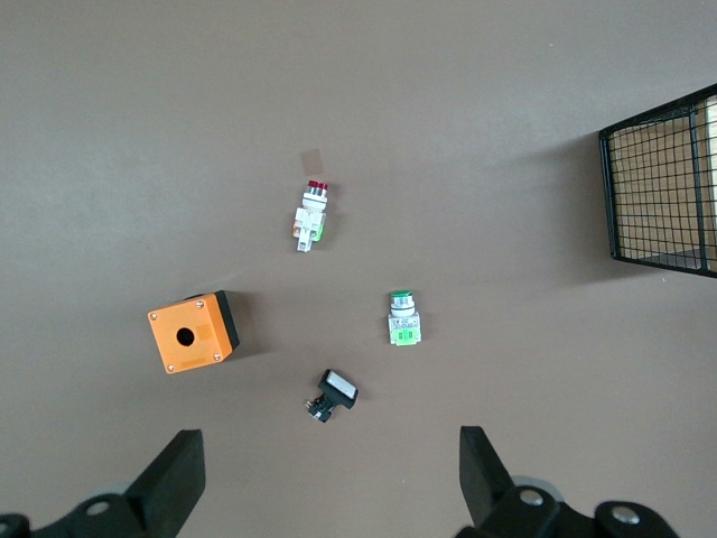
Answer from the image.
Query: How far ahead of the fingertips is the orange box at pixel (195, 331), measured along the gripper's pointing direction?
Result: 32.8 centimeters
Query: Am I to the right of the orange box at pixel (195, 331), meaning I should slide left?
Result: yes
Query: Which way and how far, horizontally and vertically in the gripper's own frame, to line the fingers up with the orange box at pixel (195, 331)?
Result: 18.0 centimeters to the left, 3.2 centimeters down
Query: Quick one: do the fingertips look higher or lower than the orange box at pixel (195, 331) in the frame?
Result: lower
